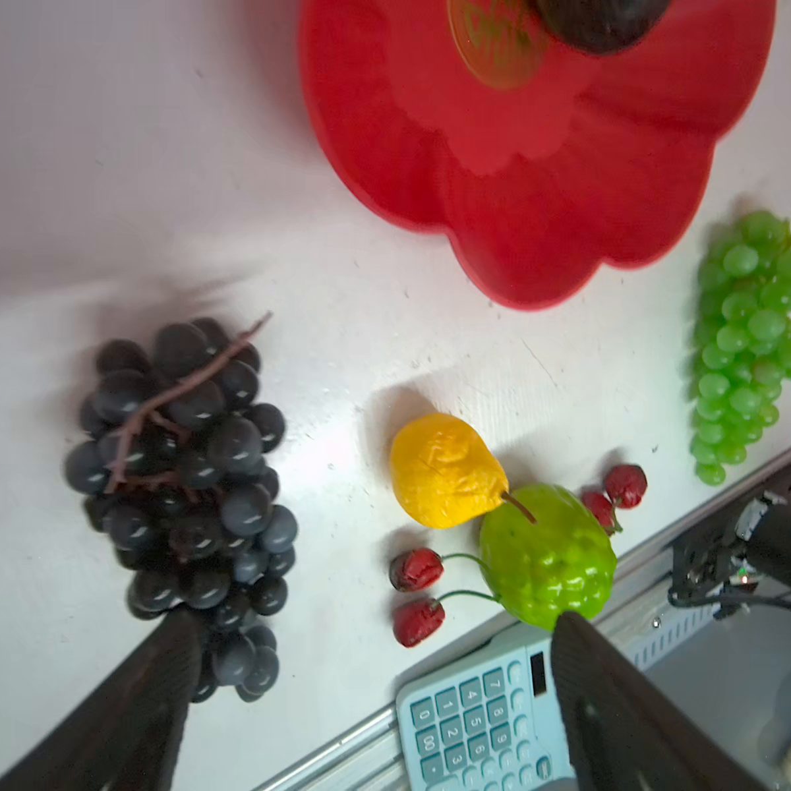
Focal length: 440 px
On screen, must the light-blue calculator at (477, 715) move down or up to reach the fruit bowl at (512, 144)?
Up
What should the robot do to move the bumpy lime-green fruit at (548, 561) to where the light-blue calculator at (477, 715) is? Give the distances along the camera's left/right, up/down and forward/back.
Left by 2.3 cm, down by 11.8 cm, forward by 6.0 cm
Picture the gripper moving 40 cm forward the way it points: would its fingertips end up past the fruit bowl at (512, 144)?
Yes
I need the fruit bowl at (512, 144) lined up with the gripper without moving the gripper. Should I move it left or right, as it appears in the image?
Left
